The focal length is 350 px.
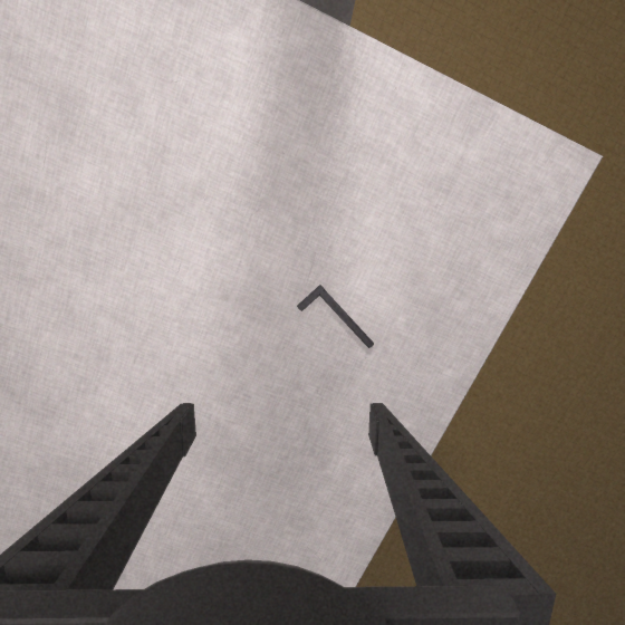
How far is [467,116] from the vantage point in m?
0.289

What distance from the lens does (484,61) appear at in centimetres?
99.2

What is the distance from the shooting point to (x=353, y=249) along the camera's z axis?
0.313 m

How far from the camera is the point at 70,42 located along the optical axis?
0.272m

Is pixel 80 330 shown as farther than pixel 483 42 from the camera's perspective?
No

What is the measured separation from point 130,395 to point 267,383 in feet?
0.446

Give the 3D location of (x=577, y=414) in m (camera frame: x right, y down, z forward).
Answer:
(0.961, 0.370, 1.262)

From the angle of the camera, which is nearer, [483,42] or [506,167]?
[506,167]

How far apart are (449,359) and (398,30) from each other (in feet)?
3.442

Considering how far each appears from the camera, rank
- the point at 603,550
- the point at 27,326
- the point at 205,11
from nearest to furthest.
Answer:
the point at 205,11 < the point at 27,326 < the point at 603,550

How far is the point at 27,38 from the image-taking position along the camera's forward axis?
27.1 centimetres

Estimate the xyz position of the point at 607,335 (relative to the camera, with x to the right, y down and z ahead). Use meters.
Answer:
(1.011, 0.078, 1.193)

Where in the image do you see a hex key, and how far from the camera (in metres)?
(337, 310), 0.320 metres

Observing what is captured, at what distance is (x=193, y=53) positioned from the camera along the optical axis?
0.903 ft

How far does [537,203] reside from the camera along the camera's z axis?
30.7 cm

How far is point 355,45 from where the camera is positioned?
0.905 ft

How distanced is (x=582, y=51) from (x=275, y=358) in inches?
51.16

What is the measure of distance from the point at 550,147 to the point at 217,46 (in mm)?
287
